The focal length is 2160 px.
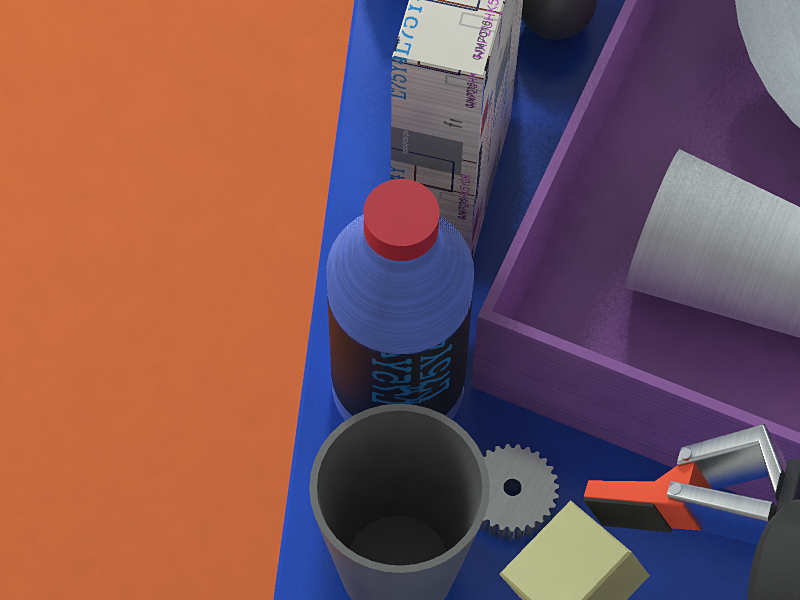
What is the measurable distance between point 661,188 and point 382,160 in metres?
0.153

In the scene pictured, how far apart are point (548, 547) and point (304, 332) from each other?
1151 mm

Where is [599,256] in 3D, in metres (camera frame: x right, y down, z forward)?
(0.095, -0.021, 1.025)

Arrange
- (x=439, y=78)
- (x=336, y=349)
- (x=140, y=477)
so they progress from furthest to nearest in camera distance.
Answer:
(x=140, y=477), (x=336, y=349), (x=439, y=78)

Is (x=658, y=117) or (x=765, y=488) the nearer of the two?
(x=765, y=488)

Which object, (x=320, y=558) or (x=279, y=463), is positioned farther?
(x=279, y=463)

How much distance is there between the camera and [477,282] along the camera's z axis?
3.352 feet

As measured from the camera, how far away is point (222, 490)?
6.198ft

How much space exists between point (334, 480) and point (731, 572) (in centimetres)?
18.9

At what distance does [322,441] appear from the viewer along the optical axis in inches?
38.79

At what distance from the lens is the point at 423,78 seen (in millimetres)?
873

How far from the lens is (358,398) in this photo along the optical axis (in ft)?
3.119

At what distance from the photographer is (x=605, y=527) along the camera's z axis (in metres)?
0.968

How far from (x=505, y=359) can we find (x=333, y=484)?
10.5 cm

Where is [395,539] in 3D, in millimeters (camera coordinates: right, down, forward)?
(-2, 106, 961)

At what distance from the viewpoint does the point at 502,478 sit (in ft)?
3.160

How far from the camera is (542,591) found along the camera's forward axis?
807 mm
